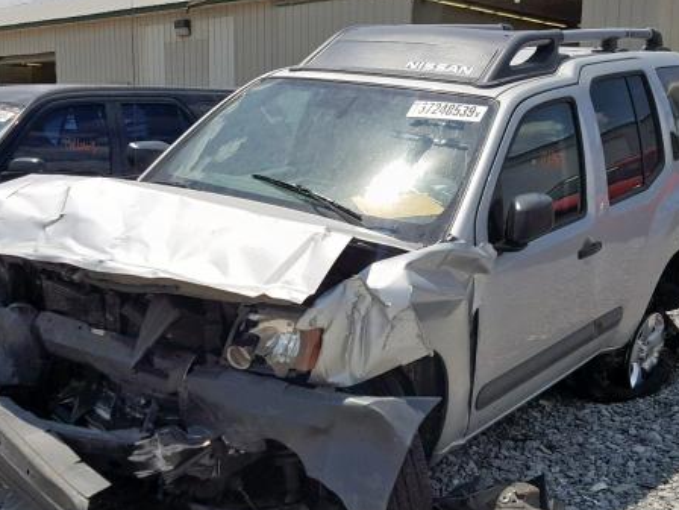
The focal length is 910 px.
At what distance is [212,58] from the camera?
789 inches

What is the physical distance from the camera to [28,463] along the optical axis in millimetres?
3116

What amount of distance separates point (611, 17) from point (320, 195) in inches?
440

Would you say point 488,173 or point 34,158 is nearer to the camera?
point 488,173

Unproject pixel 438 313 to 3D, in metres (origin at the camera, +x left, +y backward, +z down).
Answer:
(-0.37, -3.43, 0.22)

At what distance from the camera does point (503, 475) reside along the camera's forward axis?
14.6ft

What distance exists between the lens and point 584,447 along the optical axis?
4872 millimetres

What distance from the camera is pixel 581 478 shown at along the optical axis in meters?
4.50

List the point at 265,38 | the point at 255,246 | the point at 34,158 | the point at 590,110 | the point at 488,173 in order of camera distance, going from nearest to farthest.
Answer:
the point at 255,246
the point at 488,173
the point at 590,110
the point at 34,158
the point at 265,38

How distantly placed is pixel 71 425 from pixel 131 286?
0.57m

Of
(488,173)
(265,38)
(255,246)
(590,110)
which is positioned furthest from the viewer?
(265,38)

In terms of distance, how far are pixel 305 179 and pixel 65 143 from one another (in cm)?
303

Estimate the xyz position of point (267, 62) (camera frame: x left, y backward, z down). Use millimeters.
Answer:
(1470, -18719, -3901)

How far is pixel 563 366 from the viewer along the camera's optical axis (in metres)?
4.63

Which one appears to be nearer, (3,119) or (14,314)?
(14,314)

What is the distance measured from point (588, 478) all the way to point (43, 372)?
2637 mm

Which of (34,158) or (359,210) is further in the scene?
(34,158)

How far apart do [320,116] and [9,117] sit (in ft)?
9.50

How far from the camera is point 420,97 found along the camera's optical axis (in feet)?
13.9

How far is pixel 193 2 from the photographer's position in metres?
20.0

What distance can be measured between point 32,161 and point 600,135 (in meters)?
3.52

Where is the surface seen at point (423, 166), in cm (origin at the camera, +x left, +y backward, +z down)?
(-36, -395, -38)

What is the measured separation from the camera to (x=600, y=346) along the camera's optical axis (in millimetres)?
5029
